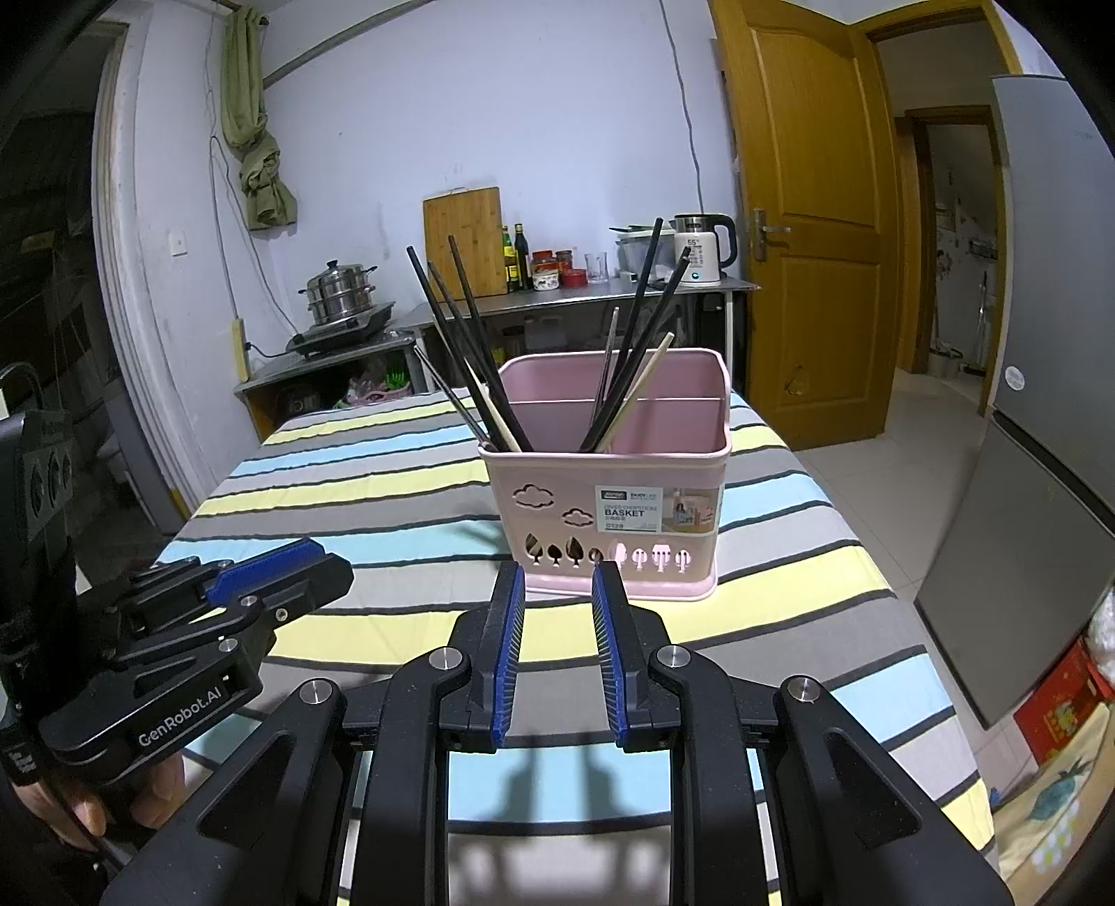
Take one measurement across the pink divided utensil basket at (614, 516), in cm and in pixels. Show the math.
True size ~ 13.6 cm
Opposite edges: (488, 474), (724, 474)
Apparent size = 724 - 488 = 236 px
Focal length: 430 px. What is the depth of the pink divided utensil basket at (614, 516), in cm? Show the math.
Distance = focal length * true size / apparent size = 430 * 13.6 / 236 = 24.8 cm
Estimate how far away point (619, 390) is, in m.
0.243
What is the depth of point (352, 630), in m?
0.275
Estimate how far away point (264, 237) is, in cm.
134.2
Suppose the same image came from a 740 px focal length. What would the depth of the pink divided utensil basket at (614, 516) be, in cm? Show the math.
Distance = focal length * true size / apparent size = 740 * 13.6 / 236 = 42.6 cm
